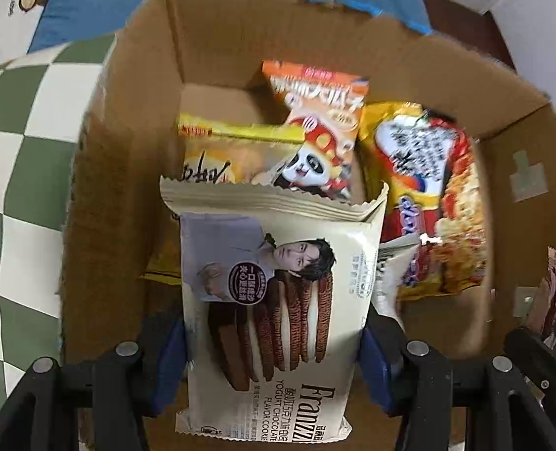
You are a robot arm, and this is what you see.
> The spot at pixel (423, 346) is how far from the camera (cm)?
The spot at pixel (423, 346) sits about 7.5 cm away.
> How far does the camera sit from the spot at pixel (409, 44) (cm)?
The spot at pixel (409, 44) sits about 15.6 cm away.
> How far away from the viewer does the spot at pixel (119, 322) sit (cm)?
I'd estimate 14.5 cm.
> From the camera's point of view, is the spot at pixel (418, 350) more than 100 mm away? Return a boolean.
false
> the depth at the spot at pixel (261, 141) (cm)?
Close to 17.2 cm.
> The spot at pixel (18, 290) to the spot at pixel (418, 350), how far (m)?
They're about 0.272 m apart.
